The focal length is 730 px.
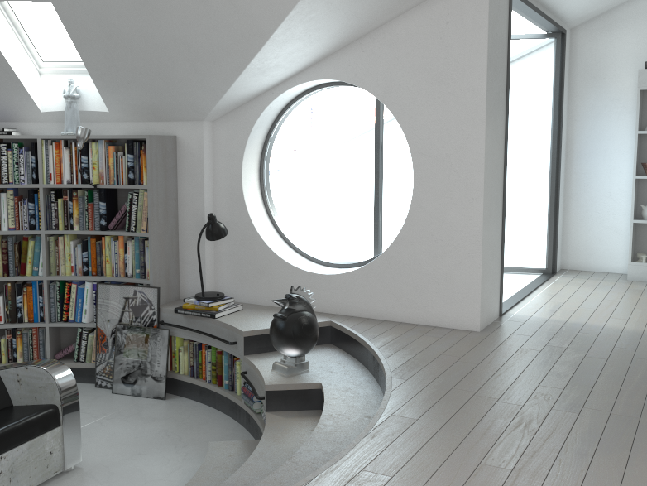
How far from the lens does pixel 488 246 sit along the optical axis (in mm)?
5172

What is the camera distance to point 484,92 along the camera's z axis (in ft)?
16.1

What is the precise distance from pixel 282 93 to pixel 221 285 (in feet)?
5.44

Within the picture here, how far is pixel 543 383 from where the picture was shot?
3.99 metres

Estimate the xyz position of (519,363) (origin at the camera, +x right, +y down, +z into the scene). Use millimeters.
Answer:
(1165, 711, 4370)

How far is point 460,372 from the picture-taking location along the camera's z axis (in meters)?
4.17

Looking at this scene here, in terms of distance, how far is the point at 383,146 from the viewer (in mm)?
42397

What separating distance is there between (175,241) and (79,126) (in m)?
1.22

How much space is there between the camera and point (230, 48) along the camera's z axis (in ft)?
15.9

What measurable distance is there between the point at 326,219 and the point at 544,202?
8885 mm

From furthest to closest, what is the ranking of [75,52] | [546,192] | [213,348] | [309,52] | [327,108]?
[327,108] → [546,192] → [75,52] → [213,348] → [309,52]

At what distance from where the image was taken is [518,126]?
28.5m

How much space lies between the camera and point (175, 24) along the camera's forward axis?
475 centimetres

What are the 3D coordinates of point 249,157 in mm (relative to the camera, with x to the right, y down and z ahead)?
(-601, -692, 5938)

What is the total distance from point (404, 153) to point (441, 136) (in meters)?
37.6

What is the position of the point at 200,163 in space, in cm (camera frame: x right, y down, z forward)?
(-99, -64, 590)

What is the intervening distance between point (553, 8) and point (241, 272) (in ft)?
11.6

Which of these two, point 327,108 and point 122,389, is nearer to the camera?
point 122,389

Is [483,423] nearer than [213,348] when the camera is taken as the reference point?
Yes

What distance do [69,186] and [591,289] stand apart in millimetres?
4604

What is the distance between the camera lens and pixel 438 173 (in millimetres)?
5110

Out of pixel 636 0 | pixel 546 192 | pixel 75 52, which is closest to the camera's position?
pixel 636 0
